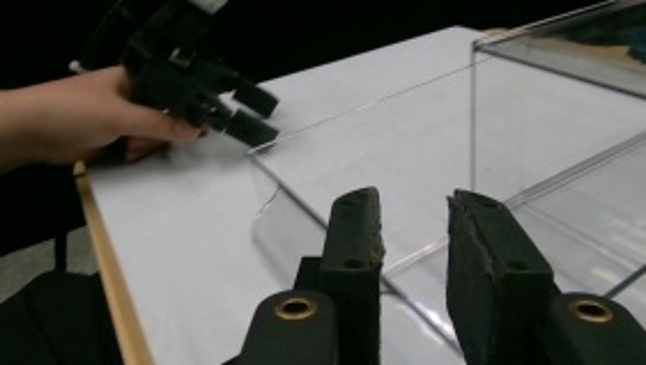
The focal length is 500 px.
Along the optical axis, the surface at (28, 297) is offset behind the surface at (483, 134) by 110 mm.
Measured from the camera, the surface at (345, 306) is 76 mm away.
The estimated depth of the surface at (578, 233) from the camera is 284 mm.
